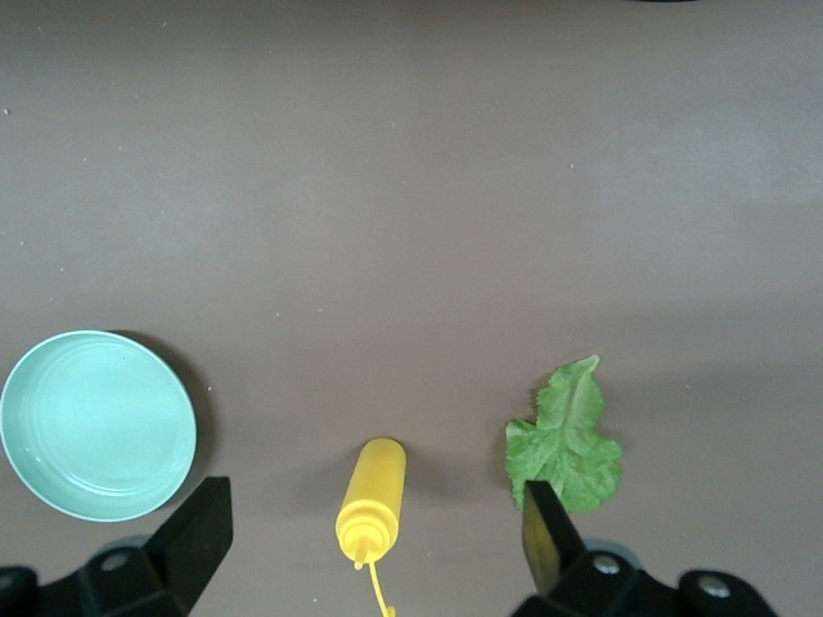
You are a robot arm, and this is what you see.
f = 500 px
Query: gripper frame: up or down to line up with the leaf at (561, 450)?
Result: down
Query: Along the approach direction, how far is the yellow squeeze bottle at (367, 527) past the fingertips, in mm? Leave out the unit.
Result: 184
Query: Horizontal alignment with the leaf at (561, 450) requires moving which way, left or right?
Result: right
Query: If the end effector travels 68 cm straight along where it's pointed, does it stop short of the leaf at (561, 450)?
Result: nope
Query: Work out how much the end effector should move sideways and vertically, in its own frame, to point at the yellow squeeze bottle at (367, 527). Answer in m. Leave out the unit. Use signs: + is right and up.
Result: [-0.02, -0.12]
